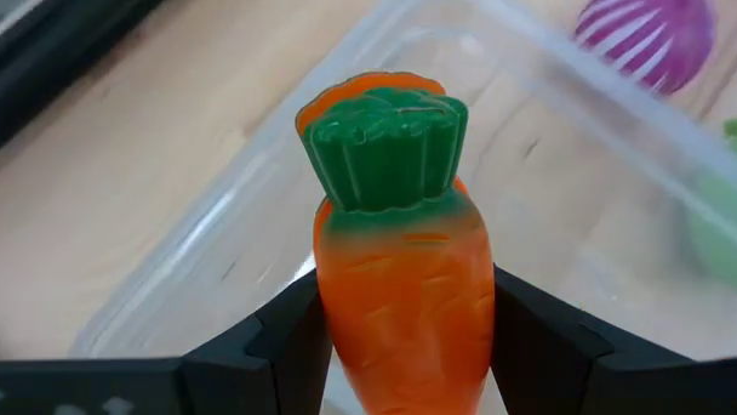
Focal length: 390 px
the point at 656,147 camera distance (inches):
7.6
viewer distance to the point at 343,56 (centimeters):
18.8
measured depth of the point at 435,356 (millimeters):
73
